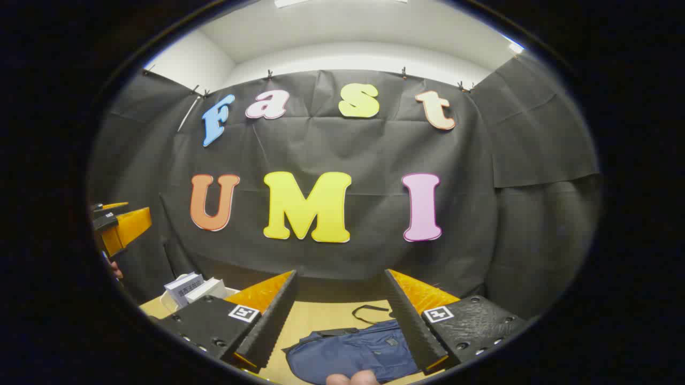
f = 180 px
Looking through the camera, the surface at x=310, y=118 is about 70.5 centimeters away.
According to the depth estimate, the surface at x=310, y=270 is 63.1 centimeters from the camera.
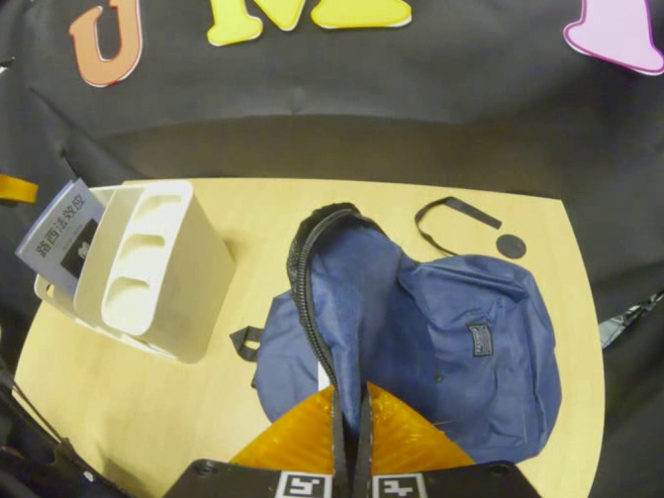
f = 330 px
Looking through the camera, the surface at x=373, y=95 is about 44.7 centimeters away.
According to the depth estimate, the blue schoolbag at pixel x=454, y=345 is 35.9 centimeters from the camera.
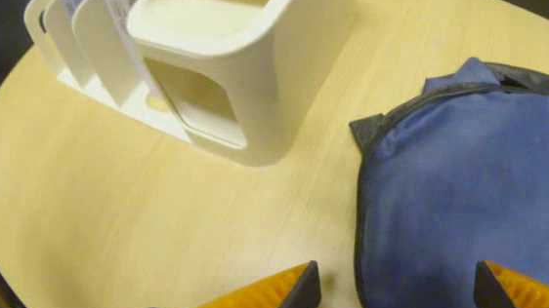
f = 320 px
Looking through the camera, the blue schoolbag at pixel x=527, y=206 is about 17.4 centimeters away.
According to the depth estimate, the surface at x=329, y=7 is 21.0 centimeters from the camera.
